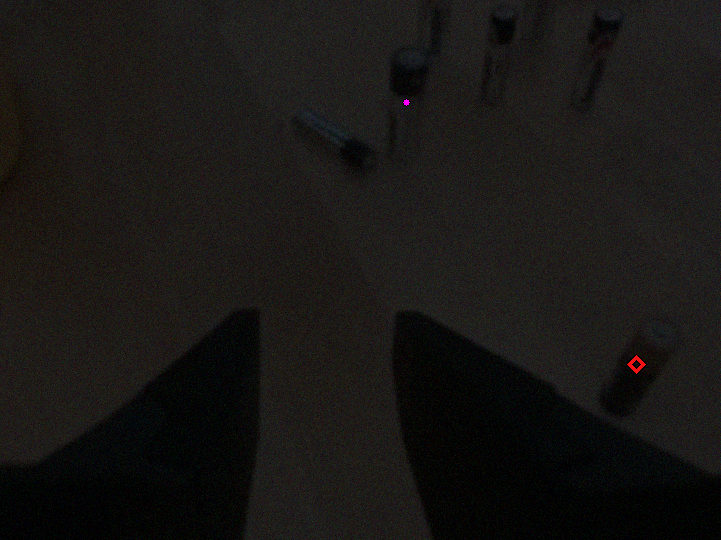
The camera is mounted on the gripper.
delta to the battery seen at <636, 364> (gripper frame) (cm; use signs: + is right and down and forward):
[9, 4, 5]
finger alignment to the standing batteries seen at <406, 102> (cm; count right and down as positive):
[4, -1]
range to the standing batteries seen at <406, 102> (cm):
24
